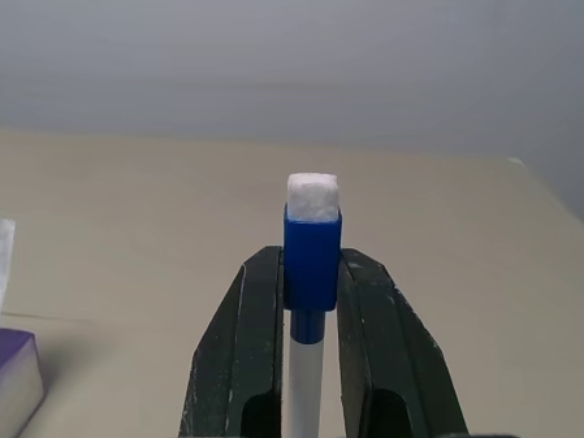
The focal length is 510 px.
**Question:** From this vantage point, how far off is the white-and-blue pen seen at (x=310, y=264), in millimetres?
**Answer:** 119 mm from the camera.

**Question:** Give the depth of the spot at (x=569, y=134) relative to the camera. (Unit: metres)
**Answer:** The depth is 1.424 m.

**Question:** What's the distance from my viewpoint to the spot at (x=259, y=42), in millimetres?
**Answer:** Maybe 1348 mm.

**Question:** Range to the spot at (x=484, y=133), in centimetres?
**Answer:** Maybe 142.9 cm.

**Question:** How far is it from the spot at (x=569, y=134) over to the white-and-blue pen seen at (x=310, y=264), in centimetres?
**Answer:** Around 151.5 cm.

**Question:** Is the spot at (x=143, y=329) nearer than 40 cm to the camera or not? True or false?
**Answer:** False

